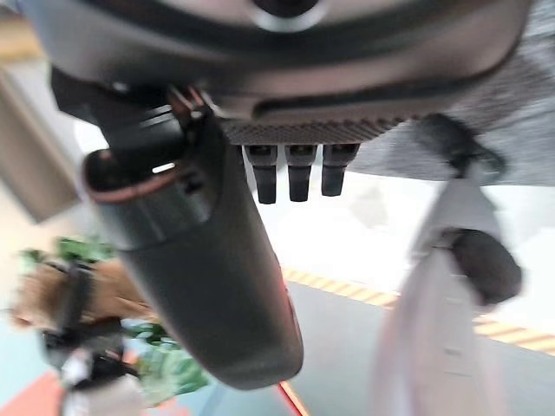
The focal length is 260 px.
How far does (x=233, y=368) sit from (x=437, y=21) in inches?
4.00

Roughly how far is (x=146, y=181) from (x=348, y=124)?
0.180 ft

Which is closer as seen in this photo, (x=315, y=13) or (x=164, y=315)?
(x=315, y=13)

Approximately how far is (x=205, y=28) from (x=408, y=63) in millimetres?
34

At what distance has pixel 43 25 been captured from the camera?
0.040 metres

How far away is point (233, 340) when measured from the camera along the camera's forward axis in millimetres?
80

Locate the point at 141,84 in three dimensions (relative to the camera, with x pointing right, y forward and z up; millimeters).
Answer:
(-25, 49, 24)

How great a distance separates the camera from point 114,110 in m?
0.050

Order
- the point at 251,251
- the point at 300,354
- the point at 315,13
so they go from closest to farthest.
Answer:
the point at 315,13
the point at 251,251
the point at 300,354

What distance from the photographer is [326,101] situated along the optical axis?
2.10 inches

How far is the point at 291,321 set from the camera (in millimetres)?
96

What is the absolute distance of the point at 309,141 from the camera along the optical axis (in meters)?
0.088

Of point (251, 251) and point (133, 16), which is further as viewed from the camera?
point (251, 251)

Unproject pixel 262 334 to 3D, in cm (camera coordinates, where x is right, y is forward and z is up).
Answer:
(-0.4, 8.2, -3.7)

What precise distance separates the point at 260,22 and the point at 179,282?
2.17 inches

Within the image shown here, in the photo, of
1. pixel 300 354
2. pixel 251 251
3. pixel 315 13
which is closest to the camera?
pixel 315 13

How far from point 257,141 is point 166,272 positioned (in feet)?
0.175

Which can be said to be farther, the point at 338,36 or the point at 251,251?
the point at 251,251

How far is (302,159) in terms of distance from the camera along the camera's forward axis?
0.492 ft

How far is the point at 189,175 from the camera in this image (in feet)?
0.174

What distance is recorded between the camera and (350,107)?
0.185ft

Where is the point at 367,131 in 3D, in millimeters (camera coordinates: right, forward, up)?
(28, 79, 26)

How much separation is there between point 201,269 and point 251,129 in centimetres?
4.5
